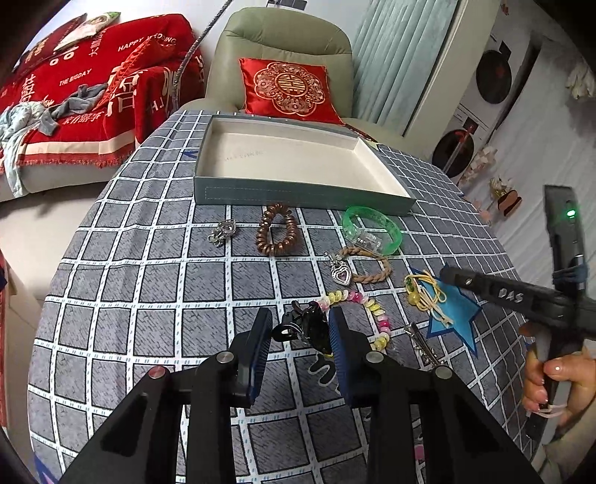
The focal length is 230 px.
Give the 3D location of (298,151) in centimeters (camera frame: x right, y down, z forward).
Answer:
(-0.3, -17.2, 35.5)

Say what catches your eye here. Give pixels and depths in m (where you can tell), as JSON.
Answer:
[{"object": "open grey box", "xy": [298, 164], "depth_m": 0.322}, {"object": "green bangle", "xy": [373, 231]}, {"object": "silver trinket", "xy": [222, 231], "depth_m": 0.204}, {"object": "brown spiral hair tie", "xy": [276, 233]}, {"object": "pastel bead bracelet", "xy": [367, 315]}, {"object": "metal clip", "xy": [423, 344], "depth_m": 0.178}]

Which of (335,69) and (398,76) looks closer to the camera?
(398,76)

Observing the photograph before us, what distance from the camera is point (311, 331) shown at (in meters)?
0.121

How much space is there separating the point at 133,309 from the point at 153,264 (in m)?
0.044

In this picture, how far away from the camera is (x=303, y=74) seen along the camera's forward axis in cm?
77.9

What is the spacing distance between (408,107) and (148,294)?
1268mm

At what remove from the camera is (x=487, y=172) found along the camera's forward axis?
5.040ft

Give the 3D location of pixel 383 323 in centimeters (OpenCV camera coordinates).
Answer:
(7.1, 5.9, 18.2)

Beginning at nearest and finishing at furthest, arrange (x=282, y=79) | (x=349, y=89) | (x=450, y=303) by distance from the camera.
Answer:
(x=450, y=303), (x=282, y=79), (x=349, y=89)

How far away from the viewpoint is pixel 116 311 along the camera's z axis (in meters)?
0.131

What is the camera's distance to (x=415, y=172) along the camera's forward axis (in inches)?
18.89

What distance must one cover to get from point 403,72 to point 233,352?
1293mm

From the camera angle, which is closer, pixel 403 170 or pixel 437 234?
pixel 437 234

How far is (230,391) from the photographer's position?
0.214 feet

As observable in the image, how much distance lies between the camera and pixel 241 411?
11.8 cm

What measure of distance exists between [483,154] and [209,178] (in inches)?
89.52

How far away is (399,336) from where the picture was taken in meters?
0.184
